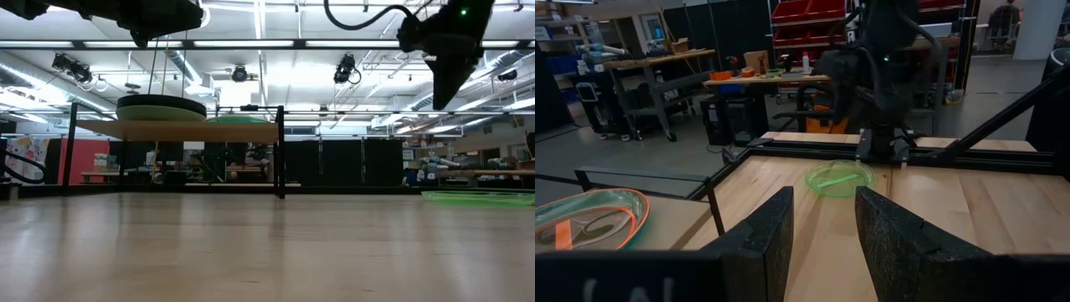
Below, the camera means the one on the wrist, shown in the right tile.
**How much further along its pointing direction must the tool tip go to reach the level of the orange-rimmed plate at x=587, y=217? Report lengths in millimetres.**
Roughly 149 millimeters ahead of the tips.

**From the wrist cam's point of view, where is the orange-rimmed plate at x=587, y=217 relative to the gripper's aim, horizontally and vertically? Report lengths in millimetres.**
Move the gripper 243 millimeters left and 106 millimeters down.

